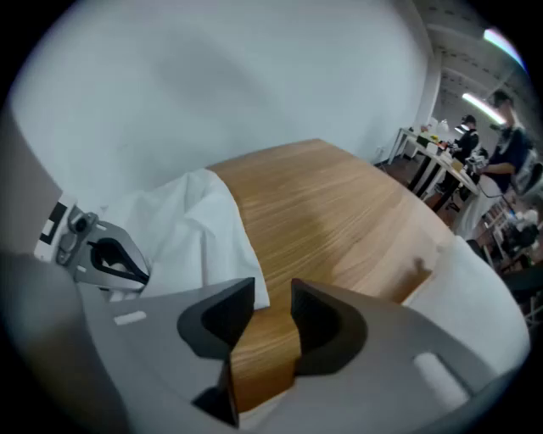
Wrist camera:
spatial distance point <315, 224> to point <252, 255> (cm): 10.6
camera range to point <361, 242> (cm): 16.7
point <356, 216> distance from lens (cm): 19.7
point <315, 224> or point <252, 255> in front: point <252, 255>
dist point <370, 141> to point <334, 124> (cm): 80.7
